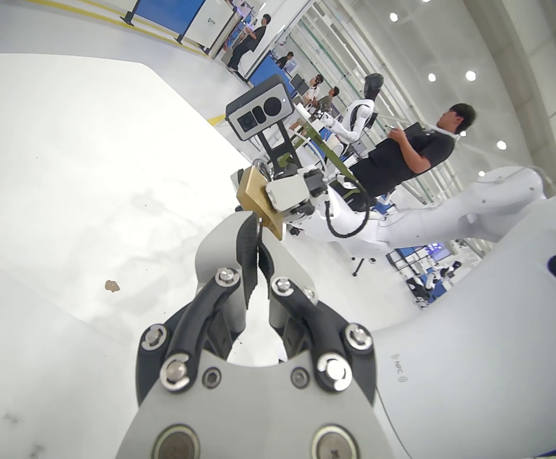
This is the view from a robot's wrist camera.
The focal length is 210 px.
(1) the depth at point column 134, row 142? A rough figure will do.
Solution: 14 inches.
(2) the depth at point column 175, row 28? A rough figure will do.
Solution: 118 inches.
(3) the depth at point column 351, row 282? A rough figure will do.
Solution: 109 inches.
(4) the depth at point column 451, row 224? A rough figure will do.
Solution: 16 inches.
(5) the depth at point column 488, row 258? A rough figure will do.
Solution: 11 inches.
